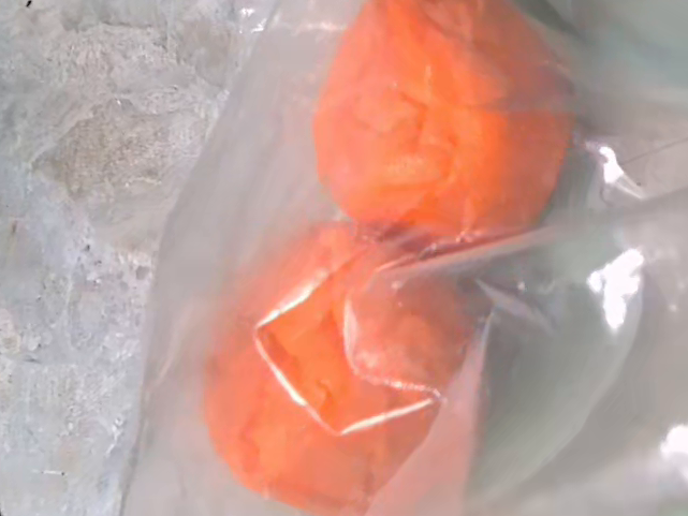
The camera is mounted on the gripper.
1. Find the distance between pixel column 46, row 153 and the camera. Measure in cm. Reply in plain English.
Pixel column 46, row 153 appears at a camera distance of 31.0 centimeters.
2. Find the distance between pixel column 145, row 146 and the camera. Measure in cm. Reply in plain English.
Pixel column 145, row 146 appears at a camera distance of 28.6 centimeters.
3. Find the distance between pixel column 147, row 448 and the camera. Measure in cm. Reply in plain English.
Pixel column 147, row 448 appears at a camera distance of 24.9 centimeters.
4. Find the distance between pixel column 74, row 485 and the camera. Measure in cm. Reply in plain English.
Pixel column 74, row 485 appears at a camera distance of 26.0 centimeters.
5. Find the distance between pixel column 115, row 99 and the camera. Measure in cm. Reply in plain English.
Pixel column 115, row 99 appears at a camera distance of 30.0 centimeters.
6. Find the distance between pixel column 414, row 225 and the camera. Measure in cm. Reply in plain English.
Pixel column 414, row 225 appears at a camera distance of 18.7 centimeters.
